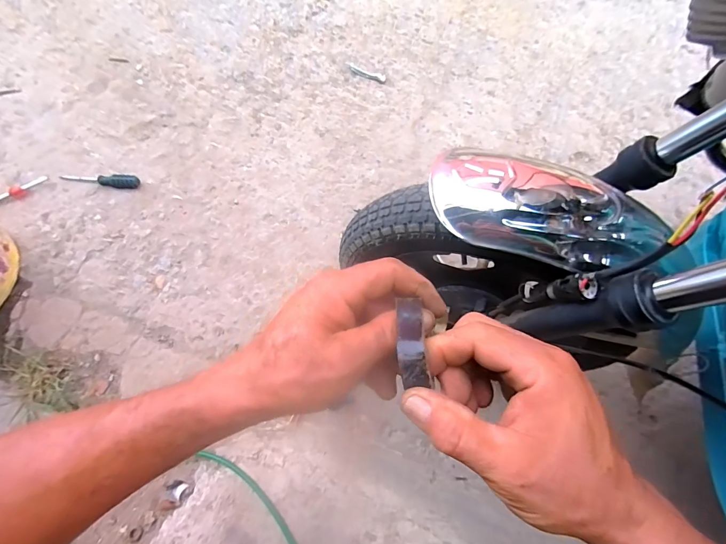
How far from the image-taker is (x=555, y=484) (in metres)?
0.17

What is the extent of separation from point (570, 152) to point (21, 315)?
1360 millimetres

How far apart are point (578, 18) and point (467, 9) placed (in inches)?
14.76

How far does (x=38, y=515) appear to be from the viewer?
0.654ft

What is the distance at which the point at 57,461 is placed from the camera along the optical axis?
20.1cm

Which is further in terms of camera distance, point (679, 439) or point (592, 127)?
point (592, 127)

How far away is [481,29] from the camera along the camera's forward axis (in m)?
1.21

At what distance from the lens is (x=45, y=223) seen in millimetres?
854

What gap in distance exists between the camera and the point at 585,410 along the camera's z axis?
0.579ft

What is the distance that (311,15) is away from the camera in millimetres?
1188

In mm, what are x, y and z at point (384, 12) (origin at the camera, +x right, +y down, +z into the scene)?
(69, -856, 1209)

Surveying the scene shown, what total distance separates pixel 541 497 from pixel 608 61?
1440mm

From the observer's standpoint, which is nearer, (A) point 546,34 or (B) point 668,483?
(B) point 668,483

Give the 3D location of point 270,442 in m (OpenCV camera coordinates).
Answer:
(-0.167, 0.309, 0.663)

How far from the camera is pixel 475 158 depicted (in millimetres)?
379

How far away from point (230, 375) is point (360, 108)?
0.98 m

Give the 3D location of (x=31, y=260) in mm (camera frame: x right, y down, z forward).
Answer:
(-732, -27, 812)

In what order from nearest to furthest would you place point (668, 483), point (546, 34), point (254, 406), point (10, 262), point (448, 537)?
1. point (254, 406)
2. point (448, 537)
3. point (668, 483)
4. point (10, 262)
5. point (546, 34)

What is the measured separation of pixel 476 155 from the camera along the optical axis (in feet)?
1.26

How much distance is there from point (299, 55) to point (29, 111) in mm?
749

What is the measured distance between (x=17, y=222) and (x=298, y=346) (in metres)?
1.02

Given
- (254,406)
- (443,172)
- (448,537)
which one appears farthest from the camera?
(448,537)

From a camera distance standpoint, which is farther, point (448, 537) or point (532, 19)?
point (532, 19)
